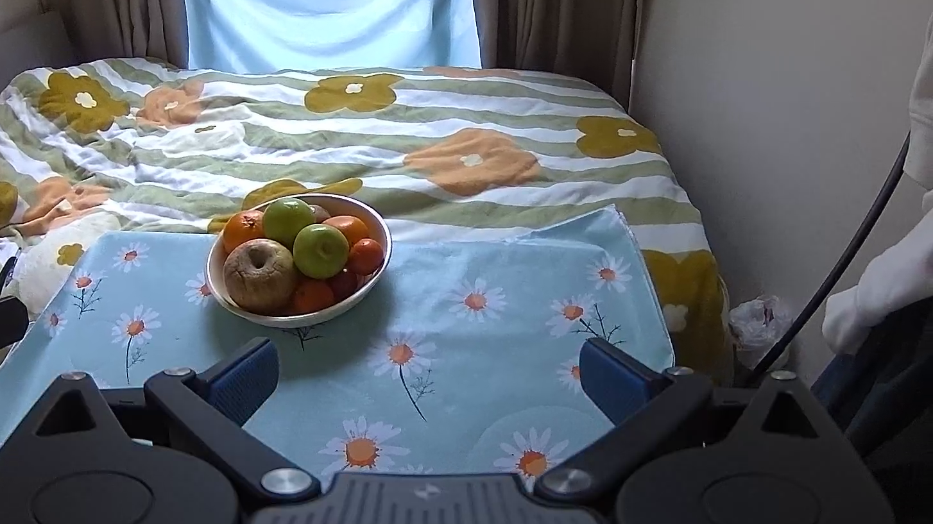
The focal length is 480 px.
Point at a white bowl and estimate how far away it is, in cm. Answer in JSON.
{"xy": [371, 213], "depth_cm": 53.0}
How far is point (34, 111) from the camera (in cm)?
102.2
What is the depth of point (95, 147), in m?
1.088
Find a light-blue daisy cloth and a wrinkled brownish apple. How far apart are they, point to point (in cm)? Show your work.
Light-blue daisy cloth: pixel (452, 348), depth ≈ 43.0 cm
Wrinkled brownish apple: pixel (258, 274), depth ≈ 41.6 cm
Offset in the image plane ≈ 18.8 cm
Depth offset = 43.0 - 41.6 = 1.4 cm
Total distance = √(offset in the image plane² + depth offset²) = √(18.8² + 1.4²) = 18.9 cm
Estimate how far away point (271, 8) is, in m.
1.579
